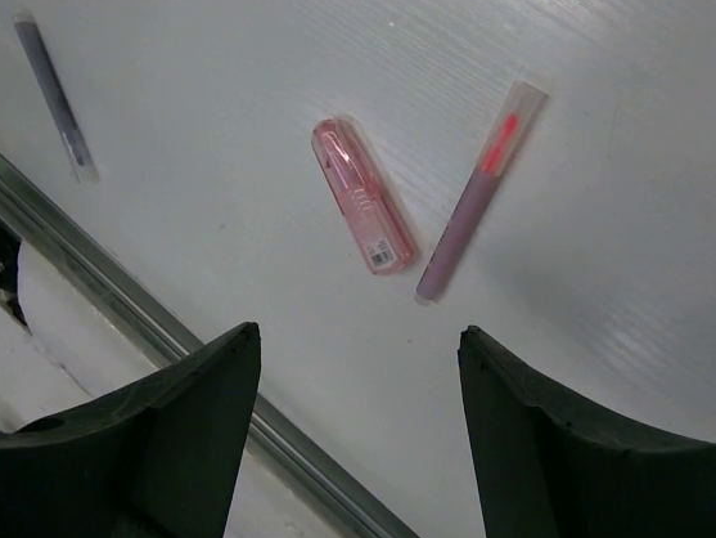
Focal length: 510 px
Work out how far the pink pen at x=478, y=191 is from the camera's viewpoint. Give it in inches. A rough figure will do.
About 9 in.
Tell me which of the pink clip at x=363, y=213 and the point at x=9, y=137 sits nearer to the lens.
The pink clip at x=363, y=213.
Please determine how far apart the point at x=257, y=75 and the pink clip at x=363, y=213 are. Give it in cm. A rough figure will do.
About 10 cm.
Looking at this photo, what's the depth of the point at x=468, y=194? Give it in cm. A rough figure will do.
About 23 cm.
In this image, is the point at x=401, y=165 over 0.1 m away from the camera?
Yes.
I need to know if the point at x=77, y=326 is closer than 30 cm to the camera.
No.
